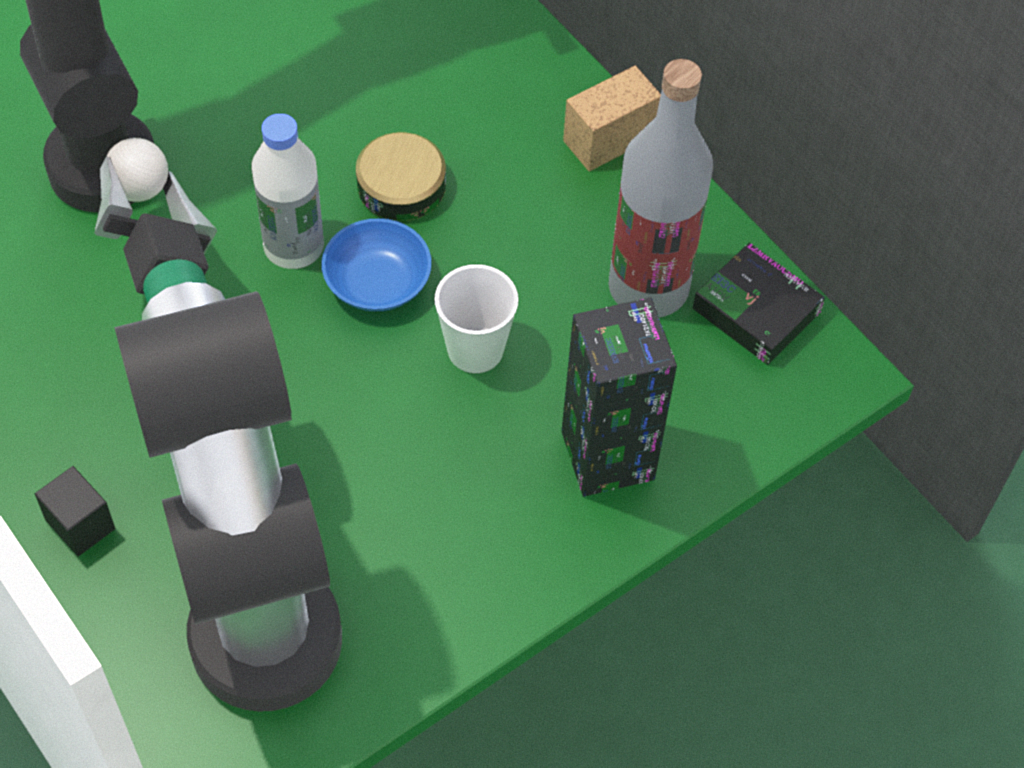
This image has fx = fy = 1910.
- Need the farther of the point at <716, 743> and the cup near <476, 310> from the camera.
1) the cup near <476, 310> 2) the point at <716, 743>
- 2)
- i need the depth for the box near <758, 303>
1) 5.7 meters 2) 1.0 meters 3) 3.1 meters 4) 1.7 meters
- 4)
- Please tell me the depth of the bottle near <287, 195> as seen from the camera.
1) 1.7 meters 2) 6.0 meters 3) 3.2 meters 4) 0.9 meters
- 1)
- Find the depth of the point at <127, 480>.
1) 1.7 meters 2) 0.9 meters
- 1)
